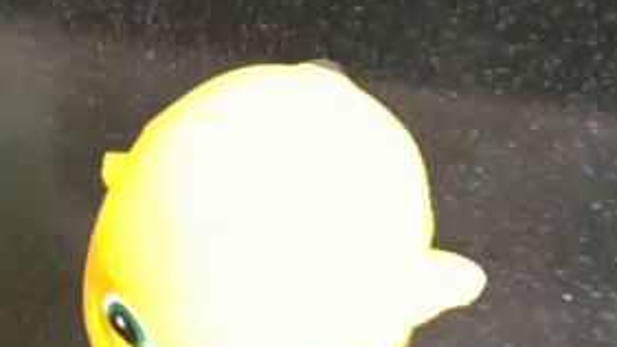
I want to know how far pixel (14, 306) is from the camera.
0.234 m
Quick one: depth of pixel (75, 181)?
0.257 m
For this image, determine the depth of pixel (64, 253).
0.244 m
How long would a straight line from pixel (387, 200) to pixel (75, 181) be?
0.170 m
